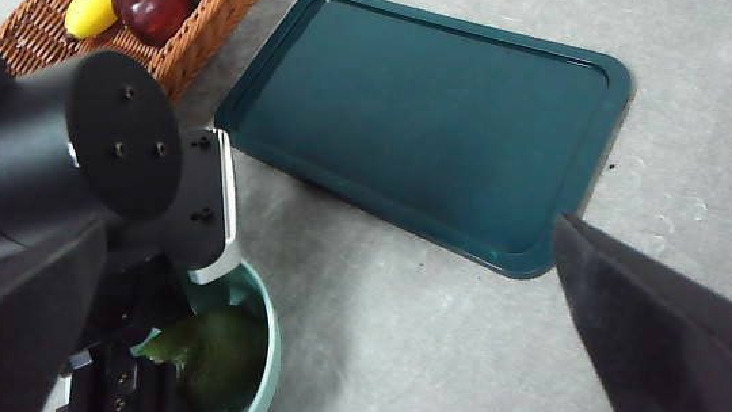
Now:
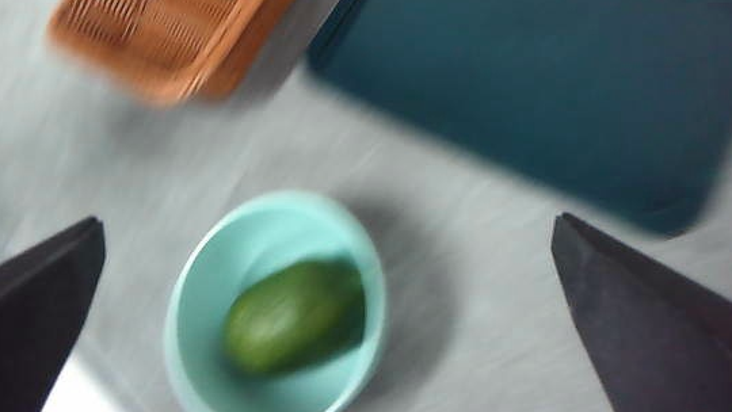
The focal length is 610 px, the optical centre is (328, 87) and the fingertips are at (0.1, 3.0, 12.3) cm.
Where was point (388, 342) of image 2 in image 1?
[282, 387]
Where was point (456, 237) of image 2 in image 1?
[346, 285]
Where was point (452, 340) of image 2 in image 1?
[342, 382]
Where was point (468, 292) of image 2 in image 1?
[356, 336]
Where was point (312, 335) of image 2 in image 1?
[213, 393]
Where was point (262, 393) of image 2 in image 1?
out of view
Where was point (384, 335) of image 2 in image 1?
[278, 380]
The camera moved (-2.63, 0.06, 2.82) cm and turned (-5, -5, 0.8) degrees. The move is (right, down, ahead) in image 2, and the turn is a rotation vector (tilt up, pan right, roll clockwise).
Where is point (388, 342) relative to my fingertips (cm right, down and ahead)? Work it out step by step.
Match in image 1: (282, 387)
Lens distortion: small
Corrected for the turn = (282, 387) rotated by (5, 5, -0.8) degrees = (340, 323)
Shift in x = 340 - 388 = -48 px
Pixels from centre = 340 - 328 = 12 px
Depth = (focal length * move right - pixels from centre * move ahead) / shift = (610 * (-2.63) - 12 * 2.82) / (-48) = (-1604.3 - 33.84) / (-48) = -1638.14 / (-48) = 34.1 cm
Right of the camera = (x - centre x) * depth / focal length = (388 - 328) * 34.1 / 610 = 3.4 cm
Down from the camera = (y - centre y) * depth / focal length = (342 - 87) * 34.1 / 610 = 14.3 cm
From the fingertips = (right, down, depth) - fingertips = (3.4, 14.3, 34.1) - (0.1, 3.0, 12.3) = (3.3, 11.3, 21.8) cm
Would closing now pinch that exact spot? no
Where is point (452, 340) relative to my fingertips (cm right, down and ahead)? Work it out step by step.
Match in image 1: (342, 382)
Lens distortion: small
Corrected for the turn = (342, 382) rotated by (5, 5, -0.8) degrees = (398, 320)
Shift in x = 398 - 452 = -54 px
Pixels from centre = 398 - 328 = 70 px
Depth = (focal length * move right - pixels from centre * move ahead) / shift = (610 * (-2.63) - 70 * 2.82) / (-54) = (-1604.3 - 197.4) / (-54) = -1801.7 / (-54) = 33.4 cm
Right of the camera = (x - centre x) * depth / focal length = (452 - 328) * 33.4 / 610 = 6.8 cm
Down from the camera = (y - centre y) * depth / focal length = (340 - 87) * 33.4 / 610 = 13.9 cm
From the fingertips = (right, down, depth) - fingertips = (6.8, 13.9, 33.4) - (0.1, 3.0, 12.3) = (6.7, 10.9, 21.1) cm
Would closing now pinch that exact spot? no
